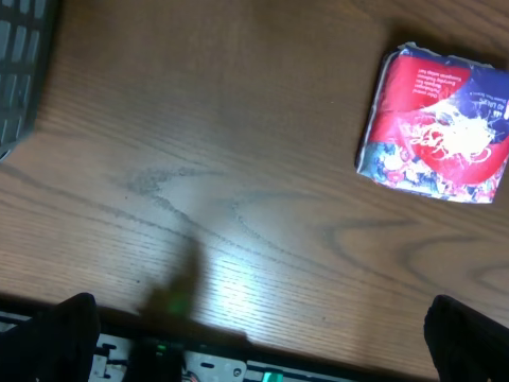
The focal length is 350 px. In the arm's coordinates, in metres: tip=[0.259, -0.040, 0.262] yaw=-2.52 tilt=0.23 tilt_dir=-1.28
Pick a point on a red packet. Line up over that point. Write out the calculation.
Red packet: at (445, 126)
Where the gripper would land: (239, 162)
Offset right in the image ≈ 0.182 m
Offset up in the image ≈ 0.042 m
Image right, in the arm's axes = (cos(yaw), sin(yaw)) = (cos(-2.52), sin(-2.52)) = (-0.813, -0.582)
Image up, in the arm's axes = (-sin(yaw), cos(yaw)) = (0.582, -0.813)
Move = offset right · image right + offset up · image up = 0.182 · (-0.813, -0.582) + 0.042 · (0.582, -0.813) = (-0.124, -0.140) m
New position = tip + move = (0.259, -0.040) + (-0.124, -0.140) = (0.135, -0.180) m
Distance to move = √((-0.124)² + (-0.140)²) = 0.187 m
Lined up already (within 0.02 m)? 0.187 ≥ 0.02, so no
